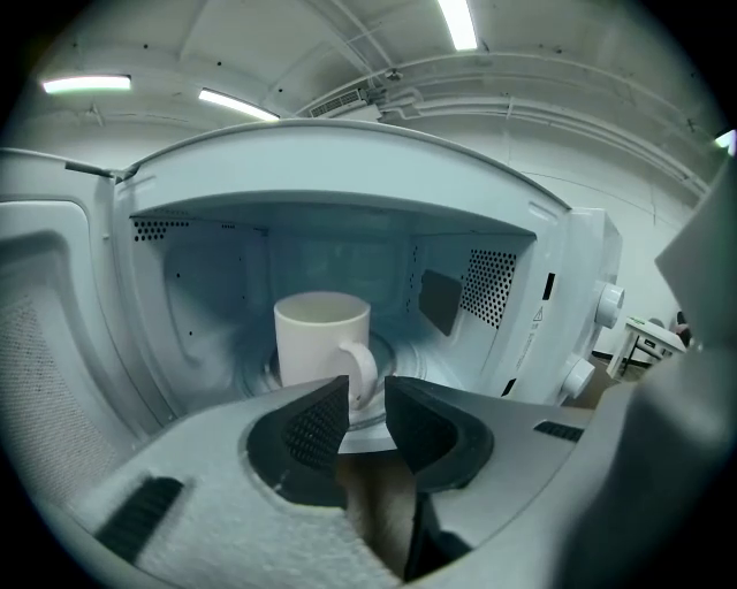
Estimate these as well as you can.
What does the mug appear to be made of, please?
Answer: The mug appears to be made of ceramic.
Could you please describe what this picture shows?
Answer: A gripper is reaching toward a white mug inside an open white microwave, in a room with ceiling lights and exposed pipes.
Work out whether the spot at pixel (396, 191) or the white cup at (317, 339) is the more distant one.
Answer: white cup at (317, 339)
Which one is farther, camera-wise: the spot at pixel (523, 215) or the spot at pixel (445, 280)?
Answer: spot at pixel (445, 280)
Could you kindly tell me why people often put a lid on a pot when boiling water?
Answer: A lid traps heat, so the water boils faster.
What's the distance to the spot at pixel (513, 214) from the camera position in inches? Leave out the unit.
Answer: 3.3
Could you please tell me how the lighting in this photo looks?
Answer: Bright overhead lights, slightly greenish tint
